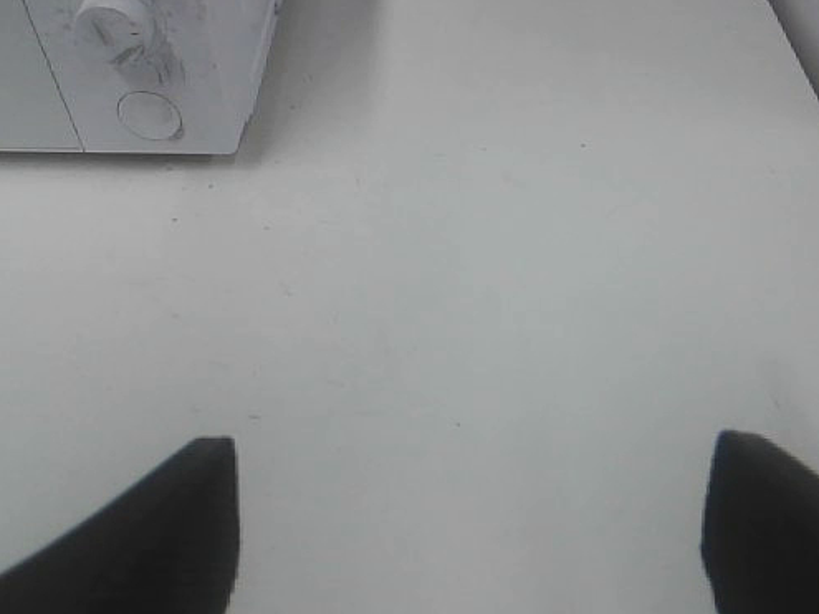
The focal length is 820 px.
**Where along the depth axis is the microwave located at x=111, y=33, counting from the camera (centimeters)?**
43.2 cm, roughly.

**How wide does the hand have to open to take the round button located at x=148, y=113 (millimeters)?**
Around 36 mm across.

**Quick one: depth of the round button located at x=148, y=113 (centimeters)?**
Close to 48.9 cm.

